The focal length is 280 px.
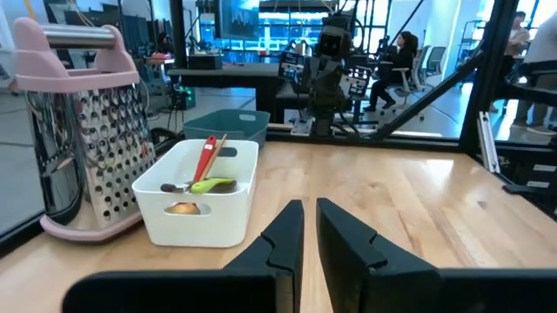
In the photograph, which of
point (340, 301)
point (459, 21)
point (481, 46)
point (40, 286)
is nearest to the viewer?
point (340, 301)

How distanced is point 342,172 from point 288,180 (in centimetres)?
11.8

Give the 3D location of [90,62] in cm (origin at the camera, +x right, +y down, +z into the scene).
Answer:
(-25.7, -13.3, 37.8)

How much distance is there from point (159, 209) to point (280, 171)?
286mm

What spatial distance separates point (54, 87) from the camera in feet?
0.945

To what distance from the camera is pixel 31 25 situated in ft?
0.898

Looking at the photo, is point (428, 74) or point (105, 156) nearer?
point (105, 156)

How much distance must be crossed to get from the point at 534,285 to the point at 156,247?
1.254 ft

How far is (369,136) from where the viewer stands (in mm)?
721

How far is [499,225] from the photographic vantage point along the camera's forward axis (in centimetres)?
40.7

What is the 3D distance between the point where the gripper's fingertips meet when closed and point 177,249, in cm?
29.2

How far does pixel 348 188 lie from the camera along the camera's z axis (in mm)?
513

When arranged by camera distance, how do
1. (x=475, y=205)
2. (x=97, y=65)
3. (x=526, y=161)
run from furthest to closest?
(x=526, y=161) → (x=475, y=205) → (x=97, y=65)

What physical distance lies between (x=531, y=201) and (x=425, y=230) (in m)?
0.239

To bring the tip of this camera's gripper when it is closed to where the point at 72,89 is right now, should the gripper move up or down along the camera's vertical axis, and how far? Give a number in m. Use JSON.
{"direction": "up", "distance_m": 0.093}

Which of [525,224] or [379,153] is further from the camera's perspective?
[379,153]

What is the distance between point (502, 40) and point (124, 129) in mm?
737

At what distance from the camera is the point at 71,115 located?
304 millimetres

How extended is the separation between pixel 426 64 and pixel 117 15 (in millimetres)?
4783

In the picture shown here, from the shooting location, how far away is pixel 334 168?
593mm

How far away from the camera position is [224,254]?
34.4 centimetres

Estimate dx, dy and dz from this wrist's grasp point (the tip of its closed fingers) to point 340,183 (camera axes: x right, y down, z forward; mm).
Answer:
(102, 25, 418)

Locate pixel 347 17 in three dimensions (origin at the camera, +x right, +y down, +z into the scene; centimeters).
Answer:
(13.4, -28.6, 56.2)

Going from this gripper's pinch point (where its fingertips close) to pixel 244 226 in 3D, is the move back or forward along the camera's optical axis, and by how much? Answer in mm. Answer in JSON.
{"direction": "forward", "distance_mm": 251}

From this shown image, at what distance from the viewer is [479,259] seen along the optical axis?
13.41 inches

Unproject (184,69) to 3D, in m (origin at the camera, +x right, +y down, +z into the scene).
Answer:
(-0.377, -0.352, 1.097)

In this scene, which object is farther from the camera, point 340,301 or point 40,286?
point 40,286
